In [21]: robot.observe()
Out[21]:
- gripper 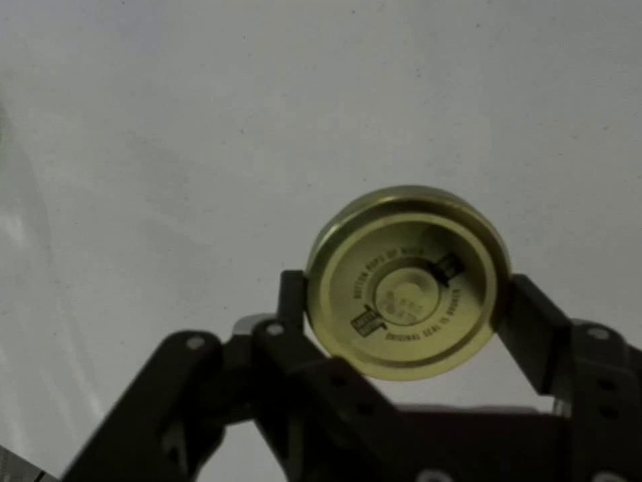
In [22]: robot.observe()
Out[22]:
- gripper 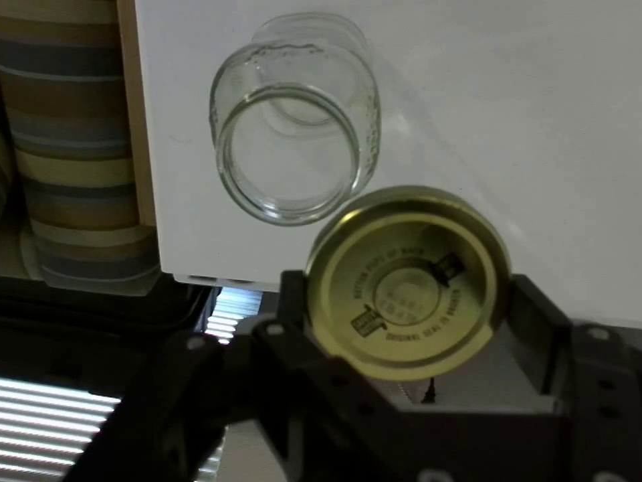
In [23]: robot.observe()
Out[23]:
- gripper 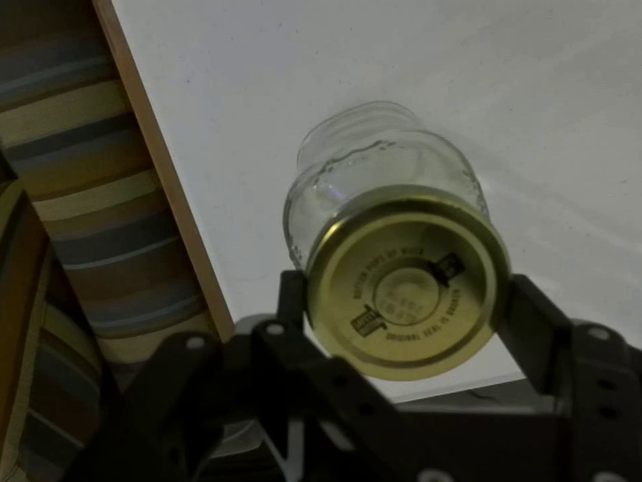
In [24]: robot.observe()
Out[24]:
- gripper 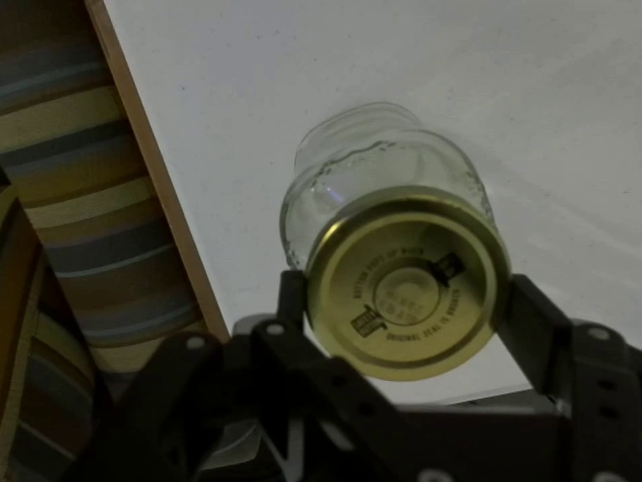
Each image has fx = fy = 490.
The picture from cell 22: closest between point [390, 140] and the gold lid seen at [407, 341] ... gold lid seen at [407, 341]
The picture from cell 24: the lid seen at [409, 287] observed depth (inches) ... 6.2
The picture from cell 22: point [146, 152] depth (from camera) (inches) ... 16.3
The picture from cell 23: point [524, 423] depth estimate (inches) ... 3.7
